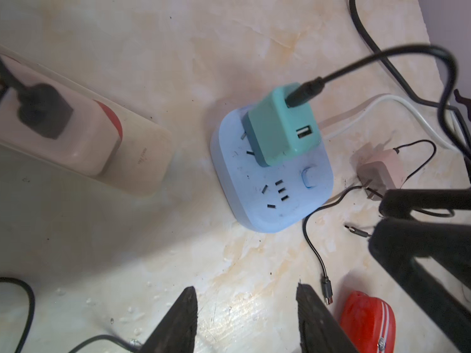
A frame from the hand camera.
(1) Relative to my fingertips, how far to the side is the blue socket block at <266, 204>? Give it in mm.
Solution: Right by 17 mm
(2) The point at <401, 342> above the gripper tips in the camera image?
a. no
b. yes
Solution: a.
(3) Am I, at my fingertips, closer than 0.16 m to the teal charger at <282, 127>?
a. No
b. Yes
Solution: b.
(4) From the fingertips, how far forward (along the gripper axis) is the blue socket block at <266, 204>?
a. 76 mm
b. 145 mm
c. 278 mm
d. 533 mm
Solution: a.
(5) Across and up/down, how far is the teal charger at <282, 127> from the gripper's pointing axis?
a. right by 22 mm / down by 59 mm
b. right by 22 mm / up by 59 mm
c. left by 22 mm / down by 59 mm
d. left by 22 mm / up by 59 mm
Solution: b.
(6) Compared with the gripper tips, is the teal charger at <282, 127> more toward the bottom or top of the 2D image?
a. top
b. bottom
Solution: a.
